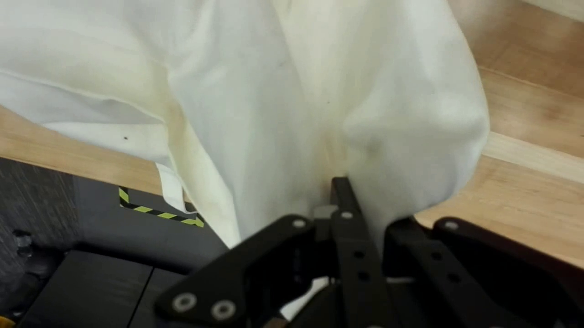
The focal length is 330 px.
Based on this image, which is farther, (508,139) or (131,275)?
(131,275)

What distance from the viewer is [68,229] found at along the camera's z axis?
6.747 ft

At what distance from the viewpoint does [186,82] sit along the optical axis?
193 millimetres

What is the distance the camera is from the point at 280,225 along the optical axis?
0.12m

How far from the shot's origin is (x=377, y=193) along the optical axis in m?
0.15

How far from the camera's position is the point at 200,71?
19.0 cm

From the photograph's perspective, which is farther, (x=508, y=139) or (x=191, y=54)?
(x=508, y=139)

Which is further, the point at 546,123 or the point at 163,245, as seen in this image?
the point at 163,245

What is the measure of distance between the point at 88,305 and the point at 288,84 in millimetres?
2213

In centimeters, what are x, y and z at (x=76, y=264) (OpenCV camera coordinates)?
(-130.2, 60.8, 202.5)

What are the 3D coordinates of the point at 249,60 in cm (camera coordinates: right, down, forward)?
(-2.4, -5.7, 18.5)

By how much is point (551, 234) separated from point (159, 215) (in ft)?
6.20

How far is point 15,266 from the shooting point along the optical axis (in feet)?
7.67

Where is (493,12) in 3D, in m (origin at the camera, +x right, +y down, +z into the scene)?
(0.154, -0.115, 0.255)

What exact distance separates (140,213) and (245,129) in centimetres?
197.0

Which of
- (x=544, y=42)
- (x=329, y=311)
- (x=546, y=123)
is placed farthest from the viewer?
(x=546, y=123)

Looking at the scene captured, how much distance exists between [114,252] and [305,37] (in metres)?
2.38

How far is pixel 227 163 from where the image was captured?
186mm

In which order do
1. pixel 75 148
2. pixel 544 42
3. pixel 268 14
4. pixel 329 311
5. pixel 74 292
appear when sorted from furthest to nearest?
pixel 74 292
pixel 75 148
pixel 544 42
pixel 268 14
pixel 329 311

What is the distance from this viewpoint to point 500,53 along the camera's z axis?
276 millimetres

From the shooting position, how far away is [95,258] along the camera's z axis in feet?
6.84

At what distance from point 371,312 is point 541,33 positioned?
0.29m

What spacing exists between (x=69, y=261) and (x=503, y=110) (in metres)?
2.39
